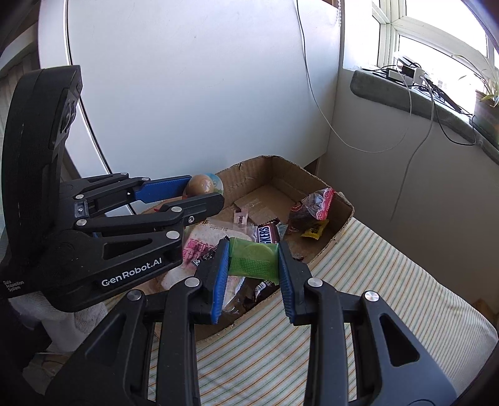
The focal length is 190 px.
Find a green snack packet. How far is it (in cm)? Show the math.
Position in the image: (252, 259)
Opposite edges: (251, 277), (256, 242)
Apparent size = √((256 - 251)² + (277 - 242)²) = 35 px
True size ≈ 2.1 cm
Depth = focal length × true size / apparent size = 190 × 2.1 / 35 = 11.4 cm
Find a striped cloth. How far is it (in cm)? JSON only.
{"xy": [255, 361], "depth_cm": 14.5}
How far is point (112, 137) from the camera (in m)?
0.19
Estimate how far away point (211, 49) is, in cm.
21.6
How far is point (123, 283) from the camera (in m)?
0.07
